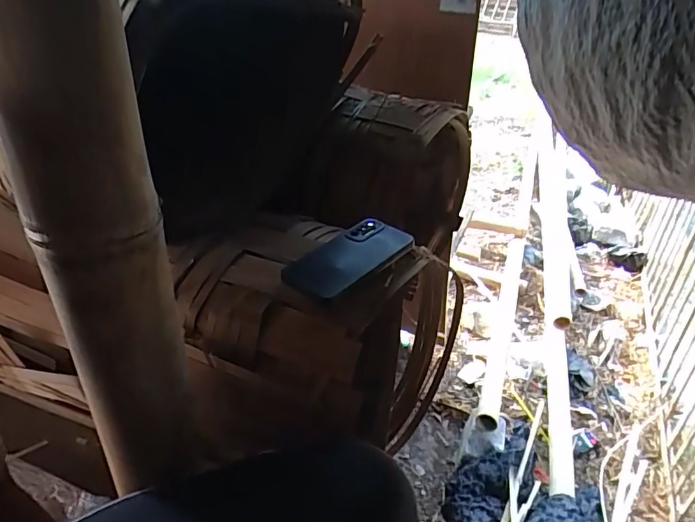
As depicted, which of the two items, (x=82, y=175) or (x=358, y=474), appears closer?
(x=82, y=175)

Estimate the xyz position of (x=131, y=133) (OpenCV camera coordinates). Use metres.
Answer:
(-0.132, -0.078, 0.293)

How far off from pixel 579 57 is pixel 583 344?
1.332 meters

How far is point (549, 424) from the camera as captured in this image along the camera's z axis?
1.581 meters

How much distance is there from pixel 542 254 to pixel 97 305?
8.643ft

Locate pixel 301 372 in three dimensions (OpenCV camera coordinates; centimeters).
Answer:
(-4.8, 11.5, 49.7)

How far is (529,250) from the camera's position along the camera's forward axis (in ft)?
8.684

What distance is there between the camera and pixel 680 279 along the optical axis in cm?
206.1

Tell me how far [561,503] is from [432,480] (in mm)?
344

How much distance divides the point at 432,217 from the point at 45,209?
1077 mm

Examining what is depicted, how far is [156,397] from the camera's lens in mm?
388

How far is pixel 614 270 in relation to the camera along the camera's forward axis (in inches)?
103.19

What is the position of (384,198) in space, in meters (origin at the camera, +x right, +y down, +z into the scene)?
(0.080, -0.136, 1.044)

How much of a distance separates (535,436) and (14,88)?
5.272 ft

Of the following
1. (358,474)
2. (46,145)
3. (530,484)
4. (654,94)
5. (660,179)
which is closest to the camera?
(46,145)

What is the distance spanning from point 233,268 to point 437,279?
1.421 feet

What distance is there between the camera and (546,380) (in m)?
1.769

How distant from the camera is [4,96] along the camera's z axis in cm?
25.7

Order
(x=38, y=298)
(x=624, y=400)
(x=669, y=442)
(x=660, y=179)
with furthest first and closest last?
(x=624, y=400)
(x=669, y=442)
(x=660, y=179)
(x=38, y=298)

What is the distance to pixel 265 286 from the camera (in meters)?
0.531

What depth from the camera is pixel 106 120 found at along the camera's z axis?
0.280 meters

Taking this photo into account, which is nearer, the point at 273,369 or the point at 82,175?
the point at 82,175
